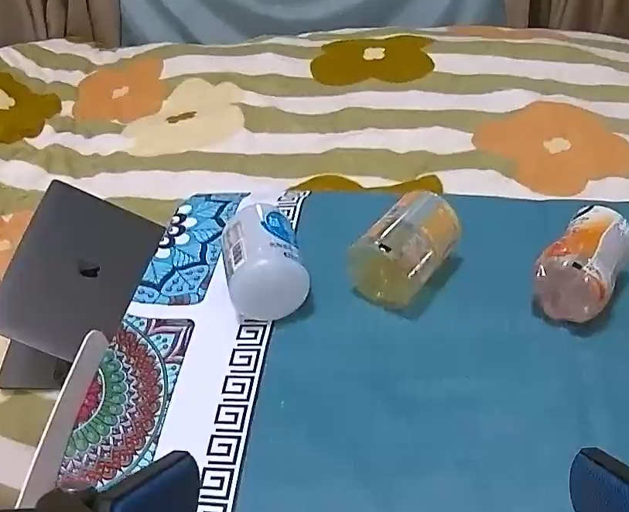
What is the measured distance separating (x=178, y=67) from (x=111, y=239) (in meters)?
0.641

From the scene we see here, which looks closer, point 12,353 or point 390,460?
point 390,460

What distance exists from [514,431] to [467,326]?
96 mm

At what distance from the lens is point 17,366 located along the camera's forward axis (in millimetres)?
680

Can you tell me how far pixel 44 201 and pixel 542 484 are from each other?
0.750m

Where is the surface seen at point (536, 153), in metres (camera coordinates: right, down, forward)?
(0.360, -0.175, 0.893)

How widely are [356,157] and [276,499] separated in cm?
69.5

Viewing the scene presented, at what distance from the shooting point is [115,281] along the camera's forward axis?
0.748 meters

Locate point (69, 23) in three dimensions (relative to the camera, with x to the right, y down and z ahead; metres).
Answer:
(-0.745, -0.705, 1.524)

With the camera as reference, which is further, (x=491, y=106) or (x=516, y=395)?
(x=491, y=106)

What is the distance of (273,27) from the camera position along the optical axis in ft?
5.322

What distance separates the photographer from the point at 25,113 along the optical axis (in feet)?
3.935

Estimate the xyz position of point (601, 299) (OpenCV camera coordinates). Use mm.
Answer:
(202, 27, 371)

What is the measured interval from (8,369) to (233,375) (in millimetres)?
443

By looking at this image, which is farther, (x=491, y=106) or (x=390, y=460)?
(x=491, y=106)

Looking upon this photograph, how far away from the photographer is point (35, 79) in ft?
4.323

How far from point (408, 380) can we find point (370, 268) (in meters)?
0.089

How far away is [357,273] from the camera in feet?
1.435

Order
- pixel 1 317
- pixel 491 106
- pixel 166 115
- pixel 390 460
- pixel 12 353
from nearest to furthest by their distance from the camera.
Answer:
pixel 390 460 < pixel 1 317 < pixel 12 353 < pixel 491 106 < pixel 166 115

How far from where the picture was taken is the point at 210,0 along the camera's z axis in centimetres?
157.9

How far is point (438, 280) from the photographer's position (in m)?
0.460

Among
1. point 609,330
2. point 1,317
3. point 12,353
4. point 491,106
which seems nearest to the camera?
point 609,330

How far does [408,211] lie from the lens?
17.22 inches
